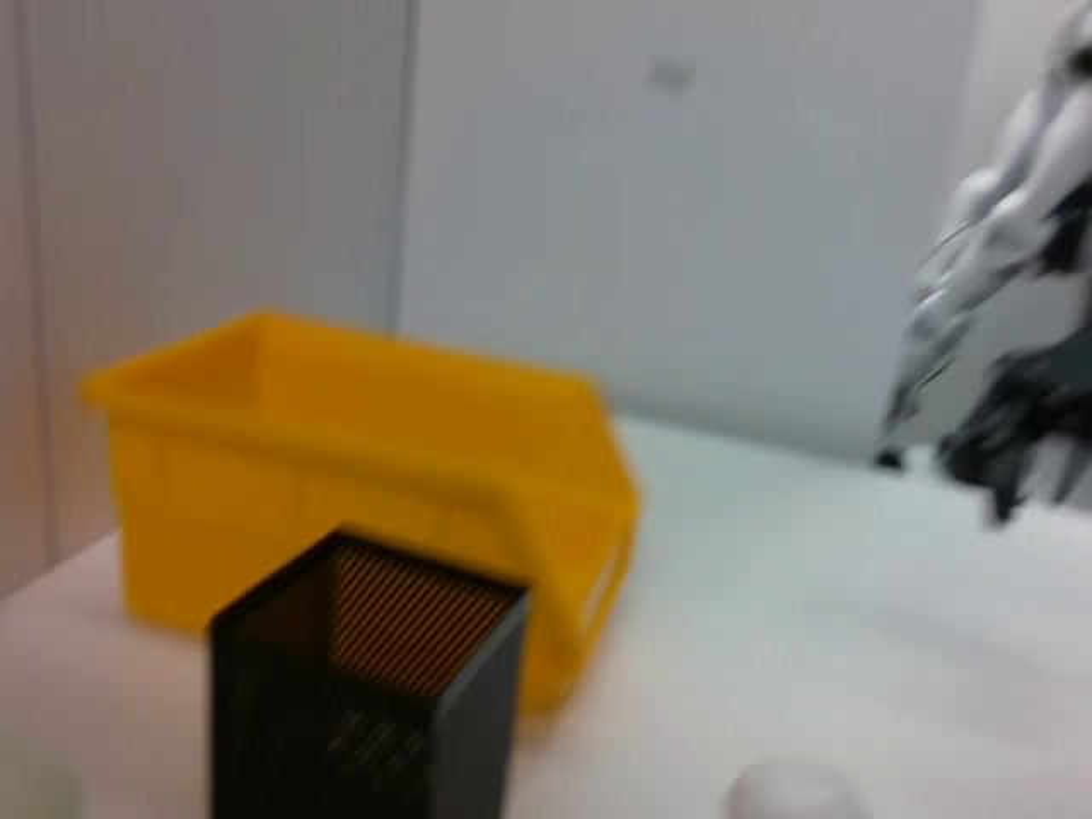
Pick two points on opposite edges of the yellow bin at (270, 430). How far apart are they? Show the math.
Real span ≈ 24.1 cm
Edges: (112, 449), (629, 559)
Apparent span = √((629 − 112)² + (559 − 449)²) = 529 px
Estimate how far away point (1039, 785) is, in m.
0.439
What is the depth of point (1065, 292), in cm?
227.9
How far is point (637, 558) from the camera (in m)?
0.589
